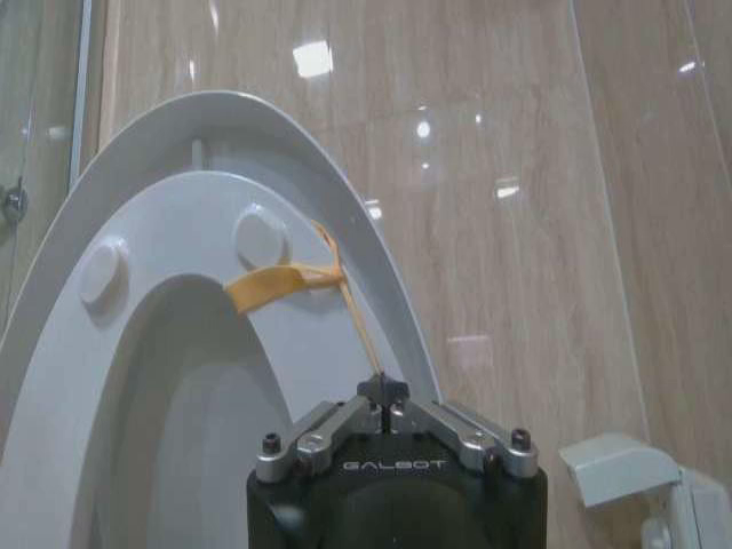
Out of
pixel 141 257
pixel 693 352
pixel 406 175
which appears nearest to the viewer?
pixel 141 257

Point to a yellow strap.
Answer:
(300, 278)

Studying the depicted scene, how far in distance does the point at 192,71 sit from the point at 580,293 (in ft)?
2.797

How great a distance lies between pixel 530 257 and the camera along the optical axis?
59.9cm

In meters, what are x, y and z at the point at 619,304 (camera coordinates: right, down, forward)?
(0.373, 0.029, 0.551)

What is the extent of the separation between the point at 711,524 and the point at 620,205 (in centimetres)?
33.7

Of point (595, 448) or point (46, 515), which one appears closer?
point (46, 515)

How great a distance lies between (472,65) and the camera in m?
0.696

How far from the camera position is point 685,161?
50.4 centimetres

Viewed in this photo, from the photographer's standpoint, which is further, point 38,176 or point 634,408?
point 38,176

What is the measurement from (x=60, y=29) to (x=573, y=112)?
1.129m

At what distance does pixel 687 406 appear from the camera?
492 millimetres

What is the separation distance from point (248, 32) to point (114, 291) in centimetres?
71.0

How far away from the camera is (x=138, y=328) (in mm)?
253

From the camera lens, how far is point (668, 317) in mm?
528

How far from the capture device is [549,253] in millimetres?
593

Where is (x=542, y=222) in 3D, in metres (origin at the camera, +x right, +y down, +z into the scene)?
(0.283, -0.070, 0.606)

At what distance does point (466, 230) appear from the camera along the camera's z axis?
63.4 cm
